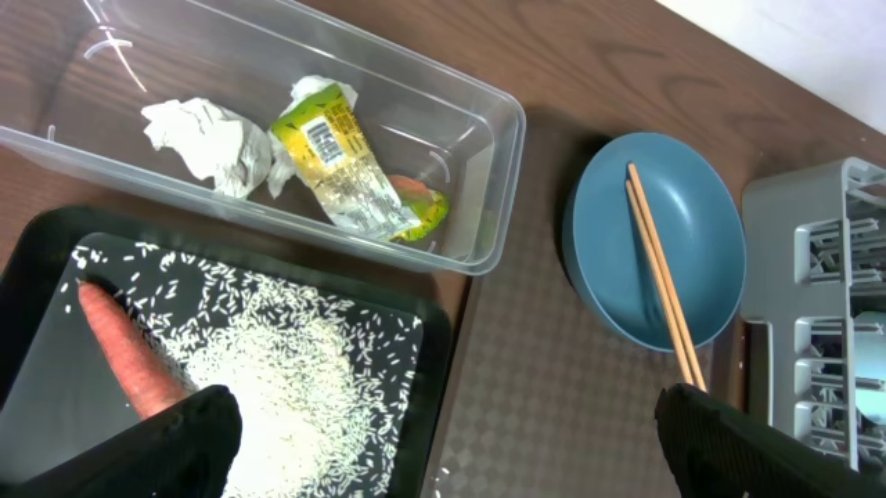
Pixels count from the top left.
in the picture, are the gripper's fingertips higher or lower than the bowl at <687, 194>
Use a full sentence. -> The gripper's fingertips are lower in the picture.
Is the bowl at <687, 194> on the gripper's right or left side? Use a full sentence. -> To grasp the bowl at <687, 194>, the jaws have to slide right.
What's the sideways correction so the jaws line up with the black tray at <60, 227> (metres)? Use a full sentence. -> To line the gripper up with the black tray at <60, 227>, it needs to move 0.253 metres to the left.
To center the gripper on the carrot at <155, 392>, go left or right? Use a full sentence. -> Compared with the jaws, the carrot at <155, 392> is off to the left.
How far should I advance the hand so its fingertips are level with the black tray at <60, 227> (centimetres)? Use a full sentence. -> Along where the gripper points, the separation between its tips and the black tray at <60, 227> is 19.7 centimetres.
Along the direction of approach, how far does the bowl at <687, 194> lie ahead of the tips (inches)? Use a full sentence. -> The along-axis distance from the fingertips to the bowl at <687, 194> works out to 14.4 inches.
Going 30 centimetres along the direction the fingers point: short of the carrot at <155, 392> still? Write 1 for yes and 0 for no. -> 0
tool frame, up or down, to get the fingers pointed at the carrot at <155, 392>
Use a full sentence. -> In the gripper's own frame, the vertical direction toward the carrot at <155, 392> is down.
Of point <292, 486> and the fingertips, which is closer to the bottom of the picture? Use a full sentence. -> Point <292, 486> is closer to the bottom edge than the fingertips.
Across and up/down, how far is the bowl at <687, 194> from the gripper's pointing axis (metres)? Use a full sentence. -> The alignment correction needed for the bowl at <687, 194> in the gripper's frame is 0.247 metres to the right and 0.078 metres down.
